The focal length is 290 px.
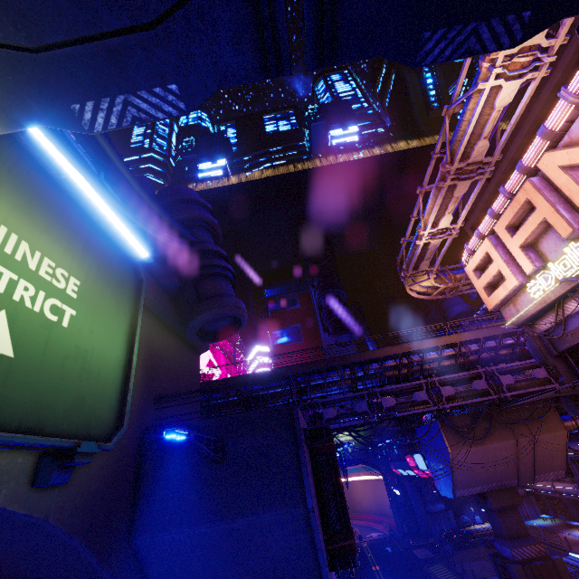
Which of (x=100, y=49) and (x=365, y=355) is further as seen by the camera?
(x=365, y=355)

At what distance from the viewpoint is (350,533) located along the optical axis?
31.7 ft

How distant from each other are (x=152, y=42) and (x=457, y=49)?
3618 mm

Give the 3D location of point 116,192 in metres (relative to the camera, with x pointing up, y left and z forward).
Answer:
(5.04, 8.98, 15.01)

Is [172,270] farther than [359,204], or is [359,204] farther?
[359,204]

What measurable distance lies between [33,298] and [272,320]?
73600mm

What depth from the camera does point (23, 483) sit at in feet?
17.7

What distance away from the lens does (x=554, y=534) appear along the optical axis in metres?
32.9

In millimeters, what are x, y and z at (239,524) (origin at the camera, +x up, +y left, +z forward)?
(-6342, 1356, 7820)

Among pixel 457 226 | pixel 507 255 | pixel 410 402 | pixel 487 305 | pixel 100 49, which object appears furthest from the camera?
pixel 410 402

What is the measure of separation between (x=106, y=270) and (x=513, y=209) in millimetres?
18195

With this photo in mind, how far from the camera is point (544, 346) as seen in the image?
16469mm

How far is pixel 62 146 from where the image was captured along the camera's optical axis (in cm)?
599

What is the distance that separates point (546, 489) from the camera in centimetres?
4194

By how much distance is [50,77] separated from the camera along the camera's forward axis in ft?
10.6

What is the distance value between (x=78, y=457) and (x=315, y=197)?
74163mm

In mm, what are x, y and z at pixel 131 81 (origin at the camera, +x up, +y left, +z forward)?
(2426, 1845, 3383)

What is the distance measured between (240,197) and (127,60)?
76.1 meters

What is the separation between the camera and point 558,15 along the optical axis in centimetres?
348

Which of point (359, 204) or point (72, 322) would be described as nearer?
point (72, 322)

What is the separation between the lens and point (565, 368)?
15.7 meters

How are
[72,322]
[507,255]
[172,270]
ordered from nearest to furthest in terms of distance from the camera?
1. [72,322]
2. [172,270]
3. [507,255]

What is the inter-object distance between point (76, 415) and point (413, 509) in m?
58.9
